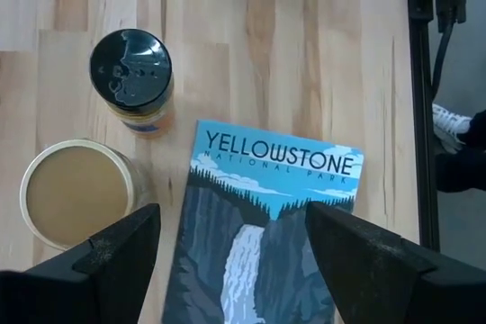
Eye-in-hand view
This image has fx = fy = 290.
- the flat Yellowstone case at (x=274, y=224) offset from the gripper tips along pointing direction: 133 millimetres
- the flat Yellowstone case at (x=274, y=224) offset left or right of the gripper: right 54 millimetres
- the tan cylinder at (x=80, y=191) horizontal side vs hand: left
